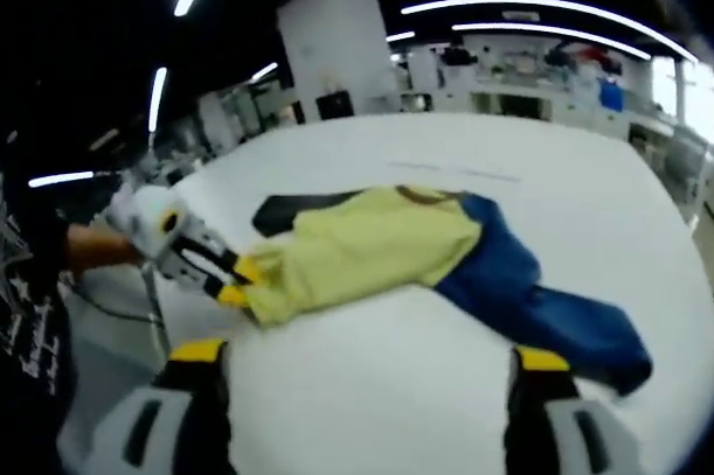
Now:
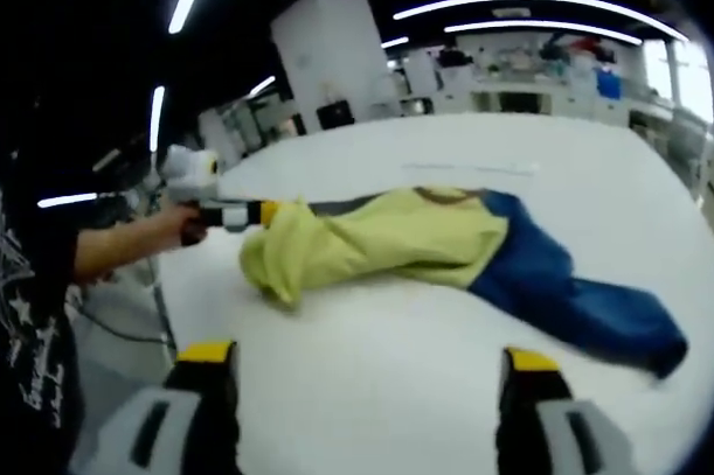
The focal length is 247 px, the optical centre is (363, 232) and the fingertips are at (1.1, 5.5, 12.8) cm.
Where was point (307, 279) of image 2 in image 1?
[291, 273]
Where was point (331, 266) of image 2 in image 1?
[313, 261]
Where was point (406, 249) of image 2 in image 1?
[382, 247]
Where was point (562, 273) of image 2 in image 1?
[527, 281]
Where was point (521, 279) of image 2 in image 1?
[487, 284]
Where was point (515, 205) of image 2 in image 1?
[492, 210]
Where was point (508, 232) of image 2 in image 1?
[481, 237]
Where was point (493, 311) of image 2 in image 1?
[460, 314]
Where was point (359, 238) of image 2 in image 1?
[339, 234]
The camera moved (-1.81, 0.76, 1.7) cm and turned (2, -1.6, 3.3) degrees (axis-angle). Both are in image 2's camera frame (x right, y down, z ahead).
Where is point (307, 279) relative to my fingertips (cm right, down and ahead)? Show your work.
Match in image 1: (291, 273)
Lens distortion: too large to triangulate
Estimated depth ~ 28.4 cm
Right of the camera ~ -6.7 cm
Down from the camera ~ 5.6 cm
Offset = (right, down, depth) - fingertips = (-6.7, 5.6, 28.4) - (1.1, 5.5, 12.8) = (-7.8, 0.1, 15.6) cm
Between the fingers? no
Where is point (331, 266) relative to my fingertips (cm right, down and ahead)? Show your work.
Match in image 1: (313, 261)
Lens distortion: small
Corrected for the turn = (313, 261) rotated by (-2, 1.6, -3.3) degrees = (322, 272)
Parallax in x = 322 - 331 = -9 px, too small to triangulate
Estimated depth ~ 27.9 cm
Right of the camera ~ -3.7 cm
Down from the camera ~ 4.0 cm
Offset = (right, down, depth) - fingertips = (-3.7, 4.0, 27.9) - (1.1, 5.5, 12.8) = (-4.8, -1.5, 15.1) cm
Between the fingers? no
